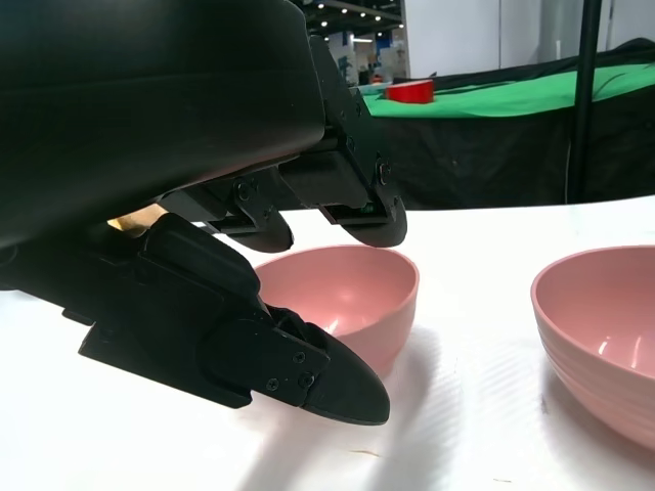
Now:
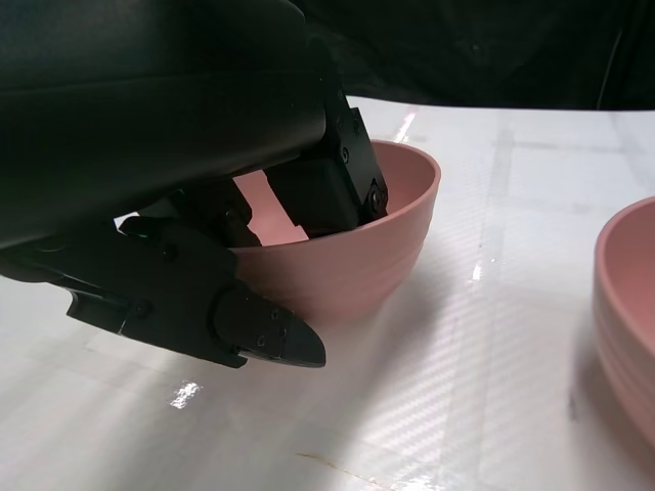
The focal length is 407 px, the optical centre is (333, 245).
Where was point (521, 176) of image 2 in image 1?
[499, 257]
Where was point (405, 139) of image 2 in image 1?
hidden
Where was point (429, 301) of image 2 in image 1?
[435, 348]
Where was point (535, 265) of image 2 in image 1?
[513, 318]
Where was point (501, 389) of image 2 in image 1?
[493, 398]
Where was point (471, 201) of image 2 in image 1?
[461, 278]
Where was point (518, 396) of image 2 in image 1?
[505, 402]
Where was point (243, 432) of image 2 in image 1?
[310, 441]
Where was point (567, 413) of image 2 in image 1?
[541, 409]
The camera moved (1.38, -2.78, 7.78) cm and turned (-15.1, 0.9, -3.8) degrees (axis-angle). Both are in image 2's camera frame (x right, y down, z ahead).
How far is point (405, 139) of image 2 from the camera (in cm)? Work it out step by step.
Match in image 1: hidden, so can't triangulate
Depth ≈ 37.6 cm
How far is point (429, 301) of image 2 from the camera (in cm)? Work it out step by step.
Match in image 1: (435, 348)
Lens distortion: small
Without the rotation = (435, 348) rotated by (15.1, -0.9, 3.8) degrees = (422, 245)
Shift in y = 245 − 301 = -56 px
Pixels from centre = 245 − 245 = 0 px
Depth = (focal length × move down − pixels from centre × move ahead) ÷ shift = (407 × (-2.78) − 0 × 7.78) ÷ (-56) = (-1131.46 − 0) ÷ (-56) = -1131.46 ÷ (-56) = 20.2 cm
